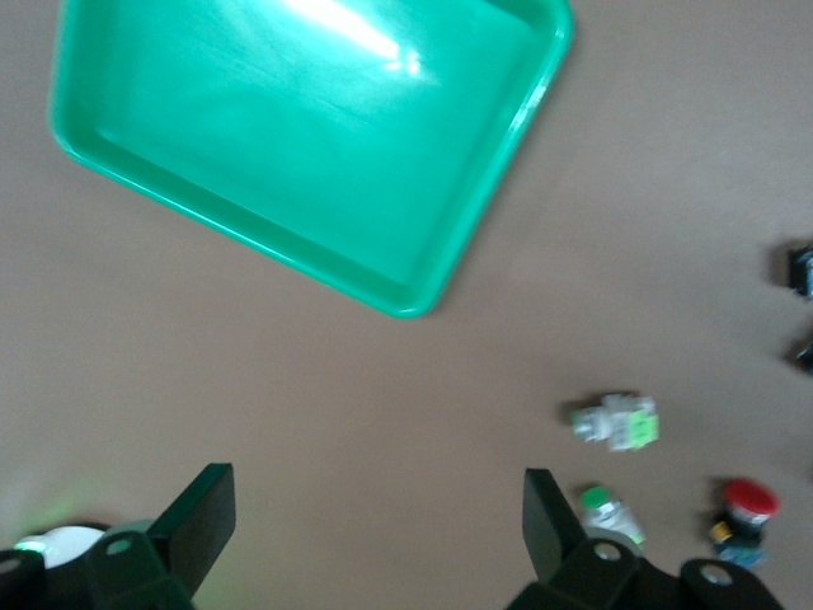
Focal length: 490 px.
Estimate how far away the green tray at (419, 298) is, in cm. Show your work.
Physical span ≈ 34.5 cm
Edge pixels: (74, 159), (511, 159)
Span in pixels = 511 - 74 = 437 px
Depth = focal length · physical span / span in pixels = 490 · 34.5 / 437 = 38.7 cm
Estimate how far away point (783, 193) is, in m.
0.350
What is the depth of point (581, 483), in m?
0.465
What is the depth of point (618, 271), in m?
0.388
